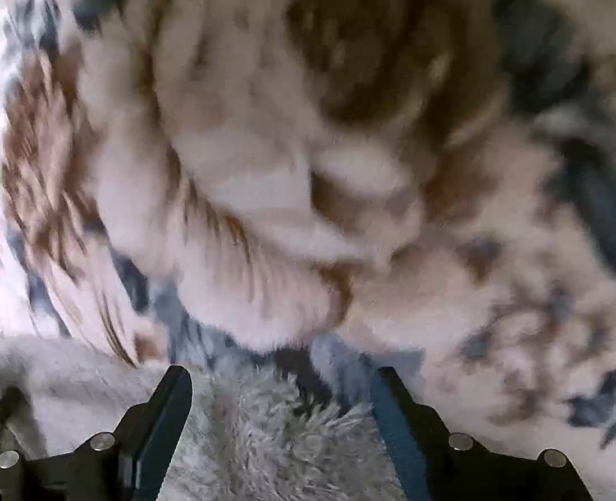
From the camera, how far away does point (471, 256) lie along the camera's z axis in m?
0.093

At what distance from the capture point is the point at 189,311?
0.138 metres

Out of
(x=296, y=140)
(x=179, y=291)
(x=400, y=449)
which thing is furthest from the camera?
(x=179, y=291)

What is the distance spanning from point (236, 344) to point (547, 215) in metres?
0.124

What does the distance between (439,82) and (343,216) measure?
1.93 inches

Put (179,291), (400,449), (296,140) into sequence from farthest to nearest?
(179,291), (296,140), (400,449)

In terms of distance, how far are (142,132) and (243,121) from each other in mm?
46

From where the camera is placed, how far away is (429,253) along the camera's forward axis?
97 mm

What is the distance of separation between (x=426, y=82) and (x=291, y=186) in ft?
0.169

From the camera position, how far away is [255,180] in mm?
108

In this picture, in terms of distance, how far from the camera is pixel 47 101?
129 mm

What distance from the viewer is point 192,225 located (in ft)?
0.402

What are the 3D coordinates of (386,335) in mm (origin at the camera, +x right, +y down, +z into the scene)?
(27, 28, 111)

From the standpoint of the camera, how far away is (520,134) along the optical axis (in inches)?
3.00

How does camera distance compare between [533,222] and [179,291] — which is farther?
[179,291]

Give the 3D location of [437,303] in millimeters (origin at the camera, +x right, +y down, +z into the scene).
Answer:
(41, 16, 101)

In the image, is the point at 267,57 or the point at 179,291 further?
the point at 179,291

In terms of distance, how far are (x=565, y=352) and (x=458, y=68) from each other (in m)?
0.094

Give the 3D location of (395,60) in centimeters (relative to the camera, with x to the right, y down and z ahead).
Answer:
(2.5, -5.2, 8.2)

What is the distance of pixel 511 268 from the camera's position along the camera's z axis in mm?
89

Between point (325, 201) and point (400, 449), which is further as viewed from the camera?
point (325, 201)

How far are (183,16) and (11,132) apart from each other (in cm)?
15.6

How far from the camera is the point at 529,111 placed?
74 mm
